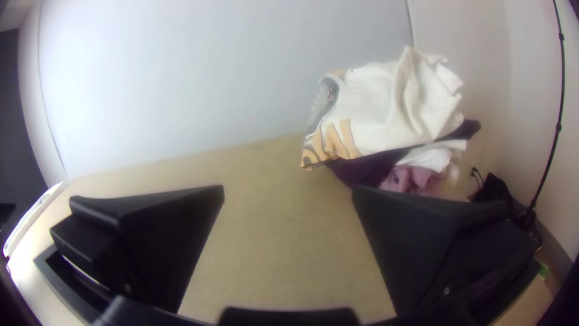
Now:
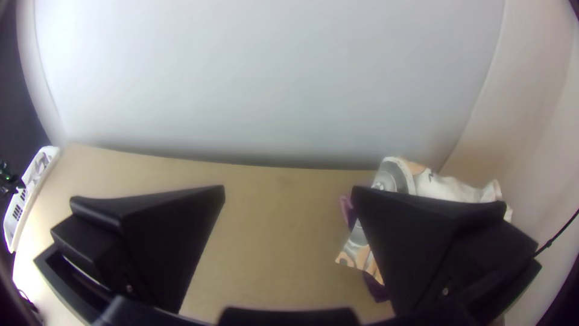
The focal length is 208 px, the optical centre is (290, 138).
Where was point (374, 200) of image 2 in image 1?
on the gripper
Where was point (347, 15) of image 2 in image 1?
[274, 19]
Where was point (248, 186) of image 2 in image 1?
[227, 156]
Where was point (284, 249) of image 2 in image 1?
[257, 180]
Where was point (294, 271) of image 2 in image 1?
[267, 192]
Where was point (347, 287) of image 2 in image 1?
[325, 193]
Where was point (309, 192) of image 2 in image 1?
[278, 147]
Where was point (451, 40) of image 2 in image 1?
[361, 10]
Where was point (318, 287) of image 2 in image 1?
[292, 199]
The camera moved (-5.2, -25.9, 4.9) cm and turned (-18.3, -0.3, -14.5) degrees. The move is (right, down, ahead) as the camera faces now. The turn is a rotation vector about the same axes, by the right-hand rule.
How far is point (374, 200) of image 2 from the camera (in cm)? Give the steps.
In image 1: it moves with the camera, so can't triangulate
Depth ≈ 8.6 cm
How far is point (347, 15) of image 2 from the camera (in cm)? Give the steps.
In image 1: (274, 19)
Lens distortion: too large to triangulate
Depth ≈ 36.5 cm
